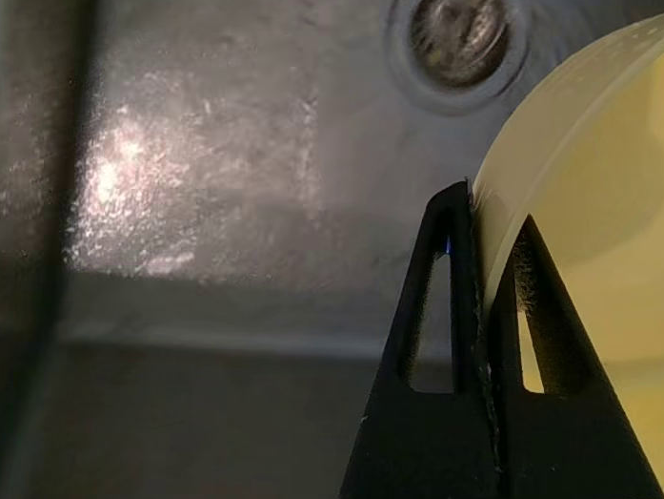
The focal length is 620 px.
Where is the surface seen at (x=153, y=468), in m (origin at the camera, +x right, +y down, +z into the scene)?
(-0.102, 0.127, 0.373)

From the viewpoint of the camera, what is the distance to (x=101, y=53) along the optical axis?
36.6 cm

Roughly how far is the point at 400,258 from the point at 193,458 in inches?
8.14

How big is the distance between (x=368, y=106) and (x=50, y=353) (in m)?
0.26

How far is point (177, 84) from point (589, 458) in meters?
0.36

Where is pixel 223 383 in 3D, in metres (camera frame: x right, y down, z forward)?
(-0.074, 0.092, 0.440)

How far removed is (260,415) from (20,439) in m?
0.14

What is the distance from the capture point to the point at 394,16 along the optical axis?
1.344ft

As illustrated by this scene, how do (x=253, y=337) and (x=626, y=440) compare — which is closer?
(x=626, y=440)

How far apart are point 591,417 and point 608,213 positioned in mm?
90

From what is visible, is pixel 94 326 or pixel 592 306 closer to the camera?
pixel 592 306

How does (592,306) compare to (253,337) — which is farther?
(253,337)

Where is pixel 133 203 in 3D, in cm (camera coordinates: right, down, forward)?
(-12.3, -2.9, 40.5)

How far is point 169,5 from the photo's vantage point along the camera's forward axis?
367 mm

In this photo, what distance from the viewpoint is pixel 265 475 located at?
1.277 ft

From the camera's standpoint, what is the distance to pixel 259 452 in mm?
401

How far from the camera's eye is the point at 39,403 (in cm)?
38.6

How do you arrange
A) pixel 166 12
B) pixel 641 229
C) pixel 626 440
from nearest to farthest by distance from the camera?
pixel 626 440 < pixel 641 229 < pixel 166 12

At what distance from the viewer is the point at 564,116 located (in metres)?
0.10

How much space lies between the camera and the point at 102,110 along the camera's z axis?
379 millimetres

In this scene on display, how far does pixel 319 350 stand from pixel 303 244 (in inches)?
3.59

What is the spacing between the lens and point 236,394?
1.427 feet

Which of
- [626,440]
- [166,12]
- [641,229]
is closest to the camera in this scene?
[626,440]
